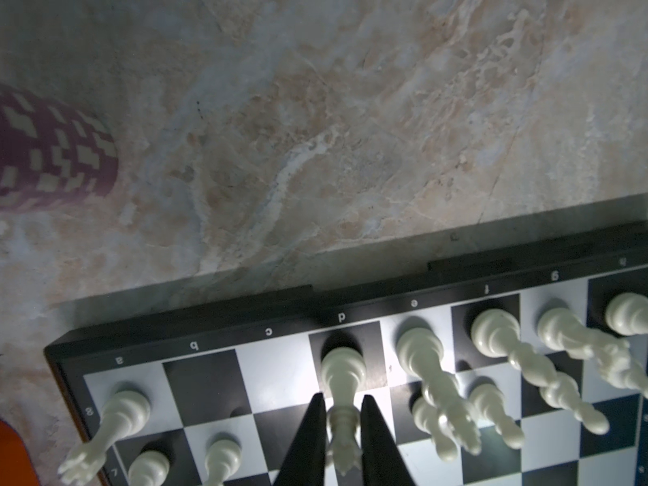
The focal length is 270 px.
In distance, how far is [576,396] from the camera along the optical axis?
112 millimetres

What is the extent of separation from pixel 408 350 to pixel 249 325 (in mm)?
67

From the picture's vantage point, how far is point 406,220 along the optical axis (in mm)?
125

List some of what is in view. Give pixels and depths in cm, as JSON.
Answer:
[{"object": "tall white neighbour", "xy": [419, 349], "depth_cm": 10.7}]

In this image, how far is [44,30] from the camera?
0.367 ft

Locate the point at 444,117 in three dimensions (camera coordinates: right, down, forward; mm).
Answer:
(53, -51, 117)

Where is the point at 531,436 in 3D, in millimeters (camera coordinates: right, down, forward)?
(105, 91, 129)

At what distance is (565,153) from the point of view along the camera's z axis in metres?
0.12

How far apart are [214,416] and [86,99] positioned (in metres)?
0.13

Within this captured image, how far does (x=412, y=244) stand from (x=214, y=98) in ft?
0.34

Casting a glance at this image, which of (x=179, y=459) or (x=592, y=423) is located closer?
(x=592, y=423)

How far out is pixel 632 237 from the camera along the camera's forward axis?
0.11m

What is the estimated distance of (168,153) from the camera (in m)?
0.12

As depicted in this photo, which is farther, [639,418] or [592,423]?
[639,418]

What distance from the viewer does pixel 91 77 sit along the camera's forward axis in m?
0.12

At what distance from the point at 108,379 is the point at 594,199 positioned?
0.23 meters

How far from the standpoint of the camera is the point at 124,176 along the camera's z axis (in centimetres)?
12.2
